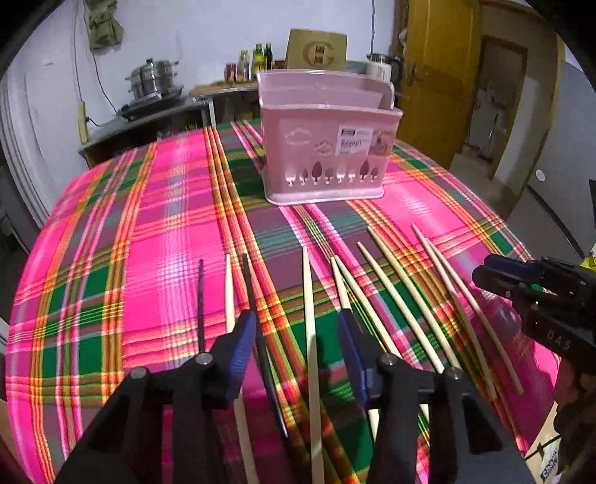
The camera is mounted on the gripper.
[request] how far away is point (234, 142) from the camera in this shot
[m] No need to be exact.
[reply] 0.37 meters
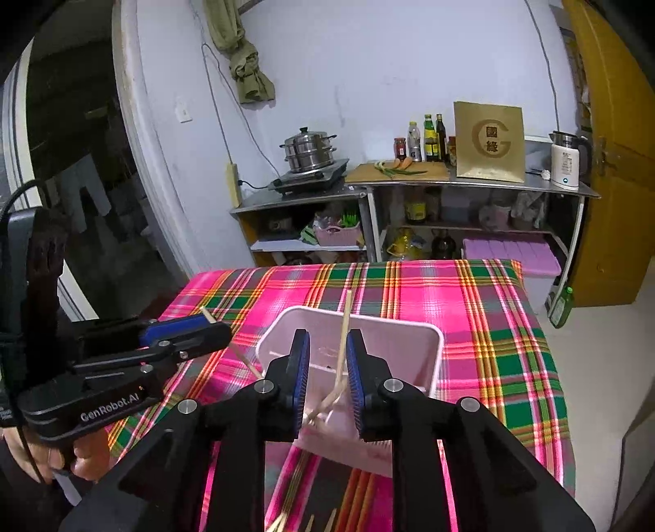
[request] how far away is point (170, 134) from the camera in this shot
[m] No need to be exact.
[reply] 0.86 meters
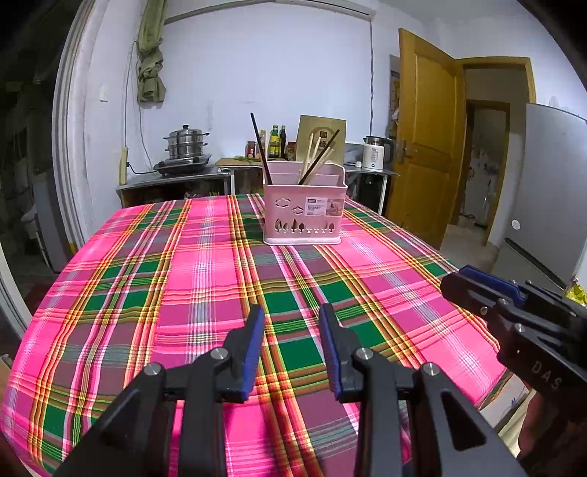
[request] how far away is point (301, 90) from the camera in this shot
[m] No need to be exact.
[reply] 1.40 meters
